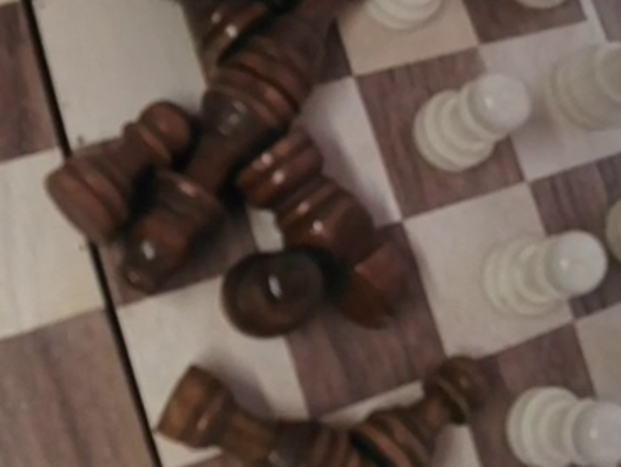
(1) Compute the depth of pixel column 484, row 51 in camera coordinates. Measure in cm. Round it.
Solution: 18 centimeters
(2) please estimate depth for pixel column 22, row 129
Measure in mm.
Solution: 154 millimeters
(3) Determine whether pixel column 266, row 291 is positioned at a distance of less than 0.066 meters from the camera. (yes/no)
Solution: No
